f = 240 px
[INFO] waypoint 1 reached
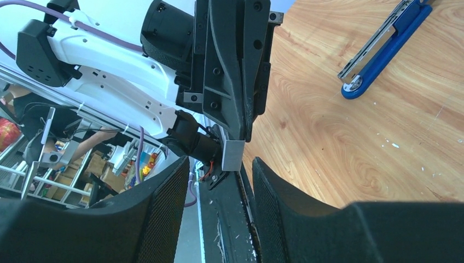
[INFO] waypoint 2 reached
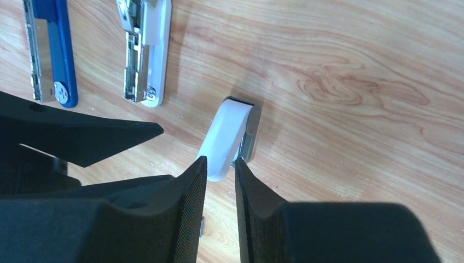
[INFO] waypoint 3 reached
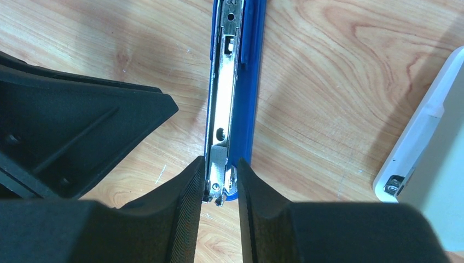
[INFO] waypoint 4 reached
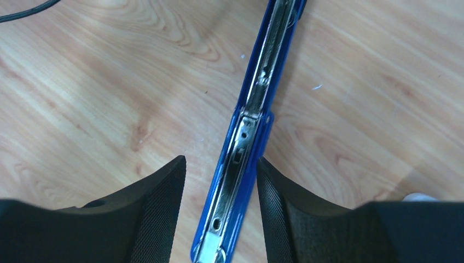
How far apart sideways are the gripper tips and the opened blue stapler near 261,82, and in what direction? right 1 in
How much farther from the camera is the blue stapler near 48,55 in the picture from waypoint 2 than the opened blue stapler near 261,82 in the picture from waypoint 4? 4 in
